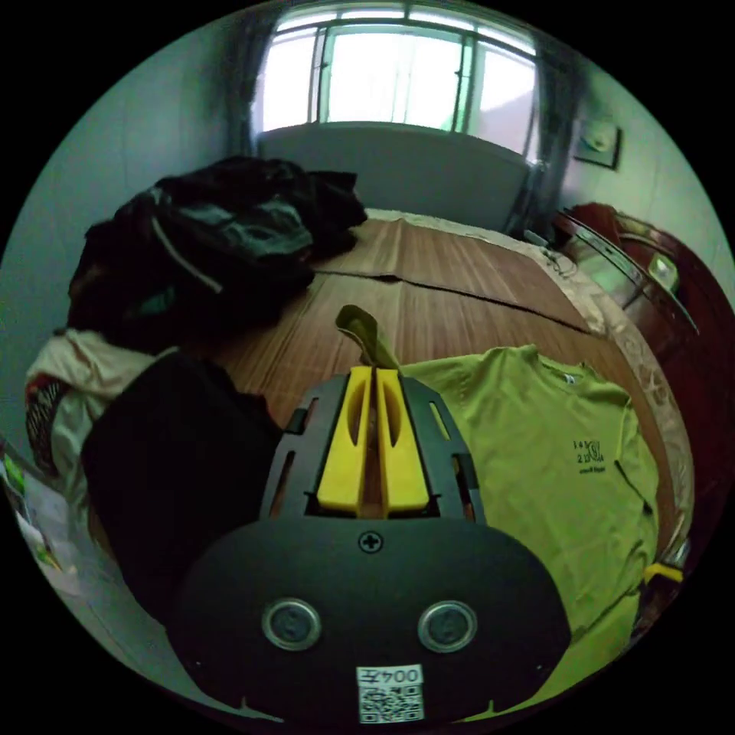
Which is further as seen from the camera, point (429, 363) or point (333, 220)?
point (333, 220)

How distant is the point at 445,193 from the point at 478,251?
4.636ft

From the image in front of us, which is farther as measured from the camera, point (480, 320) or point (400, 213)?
point (400, 213)

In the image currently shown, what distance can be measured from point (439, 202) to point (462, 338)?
7.082ft

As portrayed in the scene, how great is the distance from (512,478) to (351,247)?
0.923 metres

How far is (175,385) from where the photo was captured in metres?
0.257

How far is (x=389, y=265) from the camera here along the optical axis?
701 mm

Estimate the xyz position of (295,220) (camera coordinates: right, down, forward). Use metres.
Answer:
(-0.231, -0.485, 0.556)

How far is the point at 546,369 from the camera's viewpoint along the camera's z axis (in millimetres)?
467

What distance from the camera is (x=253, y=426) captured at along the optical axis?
26.7 centimetres

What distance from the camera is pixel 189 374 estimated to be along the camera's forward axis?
280 mm

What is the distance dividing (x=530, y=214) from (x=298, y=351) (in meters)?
2.714

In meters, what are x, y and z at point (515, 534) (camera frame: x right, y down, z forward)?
(0.237, 0.258, 0.244)

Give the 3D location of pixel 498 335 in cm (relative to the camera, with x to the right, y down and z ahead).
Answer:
(35.8, -10.9, 53.7)

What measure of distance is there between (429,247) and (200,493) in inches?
44.29

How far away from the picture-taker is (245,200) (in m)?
0.455

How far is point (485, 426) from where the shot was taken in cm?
36.4

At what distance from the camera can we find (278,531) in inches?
1.82

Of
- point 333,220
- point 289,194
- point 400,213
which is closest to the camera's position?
point 289,194

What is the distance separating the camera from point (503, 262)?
0.910 meters

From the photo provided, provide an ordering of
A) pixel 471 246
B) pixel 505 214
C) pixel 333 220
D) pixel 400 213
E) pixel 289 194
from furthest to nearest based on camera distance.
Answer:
pixel 505 214
pixel 400 213
pixel 471 246
pixel 333 220
pixel 289 194

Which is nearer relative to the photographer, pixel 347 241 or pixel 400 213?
pixel 347 241

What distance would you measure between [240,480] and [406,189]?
99.89 inches
